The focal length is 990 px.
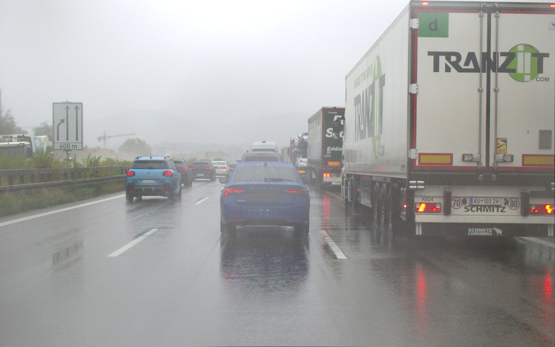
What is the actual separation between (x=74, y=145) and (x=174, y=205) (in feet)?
30.0

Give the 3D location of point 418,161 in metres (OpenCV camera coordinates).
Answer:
(2.30, -0.14, 15.90)

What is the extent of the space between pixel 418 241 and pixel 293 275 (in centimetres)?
330

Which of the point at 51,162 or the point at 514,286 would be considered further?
the point at 514,286

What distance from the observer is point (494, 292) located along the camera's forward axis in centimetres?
3989

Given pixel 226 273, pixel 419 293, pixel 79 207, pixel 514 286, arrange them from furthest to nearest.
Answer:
pixel 514 286 → pixel 79 207 → pixel 226 273 → pixel 419 293

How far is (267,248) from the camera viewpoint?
1847 cm

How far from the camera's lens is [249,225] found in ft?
61.2

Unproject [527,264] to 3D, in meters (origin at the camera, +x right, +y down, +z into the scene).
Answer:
(10.10, 3.77, 39.71)

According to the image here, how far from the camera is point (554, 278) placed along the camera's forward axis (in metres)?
39.5

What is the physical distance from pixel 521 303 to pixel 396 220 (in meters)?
25.2

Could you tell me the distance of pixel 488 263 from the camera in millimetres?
39995

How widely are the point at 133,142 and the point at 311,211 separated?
24.5 meters

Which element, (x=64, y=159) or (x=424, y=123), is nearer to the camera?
(x=424, y=123)

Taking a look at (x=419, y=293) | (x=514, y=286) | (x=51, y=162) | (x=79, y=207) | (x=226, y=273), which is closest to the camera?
(x=419, y=293)

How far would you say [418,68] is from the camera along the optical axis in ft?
52.1

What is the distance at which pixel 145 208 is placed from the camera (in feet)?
139

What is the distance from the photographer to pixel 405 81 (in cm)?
1588

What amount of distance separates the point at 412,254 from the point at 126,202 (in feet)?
89.9

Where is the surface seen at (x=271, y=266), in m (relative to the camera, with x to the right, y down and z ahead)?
(-0.07, 1.79, 18.44)

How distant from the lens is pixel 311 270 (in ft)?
60.7

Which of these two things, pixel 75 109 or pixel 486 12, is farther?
pixel 75 109

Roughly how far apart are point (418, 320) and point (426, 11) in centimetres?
490
